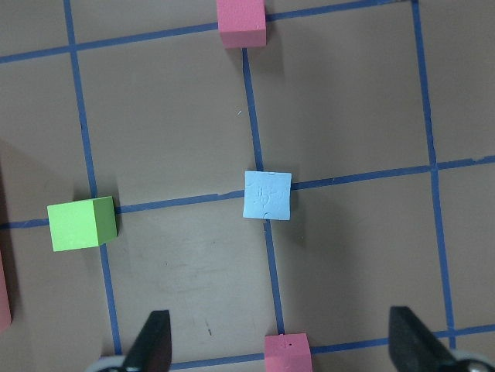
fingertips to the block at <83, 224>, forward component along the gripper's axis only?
The along-axis distance from the fingertips to the block at <83, 224> works out to 11.5 inches.
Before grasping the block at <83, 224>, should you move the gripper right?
no
